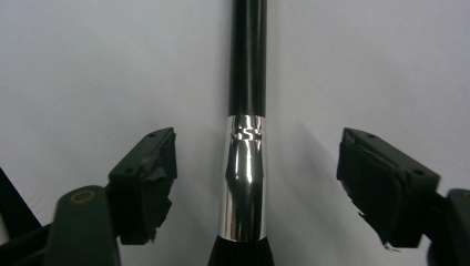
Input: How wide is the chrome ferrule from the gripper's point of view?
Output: roughly 1.7 centimeters
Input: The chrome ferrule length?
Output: It's about 5.0 centimeters long.
